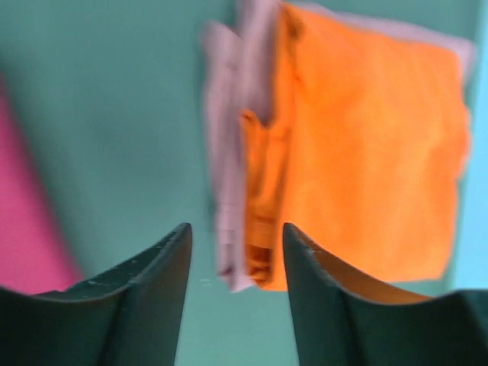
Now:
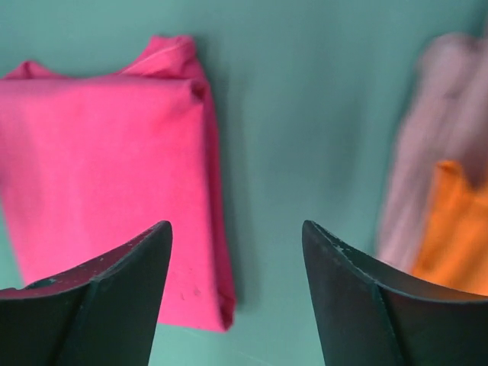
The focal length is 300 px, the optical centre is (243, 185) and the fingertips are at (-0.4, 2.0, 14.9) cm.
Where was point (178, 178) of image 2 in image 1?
out of view
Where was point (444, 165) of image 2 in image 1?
[245, 114]
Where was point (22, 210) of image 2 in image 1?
out of view
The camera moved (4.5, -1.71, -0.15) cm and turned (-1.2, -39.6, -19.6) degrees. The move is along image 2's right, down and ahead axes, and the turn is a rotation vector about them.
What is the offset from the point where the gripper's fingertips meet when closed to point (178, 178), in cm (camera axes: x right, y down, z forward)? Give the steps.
Match in image 1: out of view, so can't triangulate
Depth by eye ≈ 21.2 cm
Right of the camera = (x - centre x) × depth / focal length = (178 - 243) × 21.2 / 300 = -4.6 cm
Down from the camera = (y - centre y) × depth / focal length = (178 - 185) × 21.2 / 300 = -0.5 cm
From the fingertips = (right, down, depth) - fingertips = (-4.6, -0.5, 21.2) - (-0.4, 2.0, 14.9) = (-4.2, -2.5, 6.3) cm
Would the fingertips close on that exact spot? no
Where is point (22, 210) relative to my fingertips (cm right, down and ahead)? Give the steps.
Match in image 1: out of view, so can't triangulate
Depth by eye ≈ 27.3 cm
Right of the camera ≈ -20.5 cm
Down from the camera ≈ 2.3 cm
From the fingertips = (right, down, depth) - fingertips = (-20.5, 2.3, 27.3) - (-0.4, 2.0, 14.9) = (-20.1, 0.3, 12.4) cm
Would the fingertips close on that exact spot? no
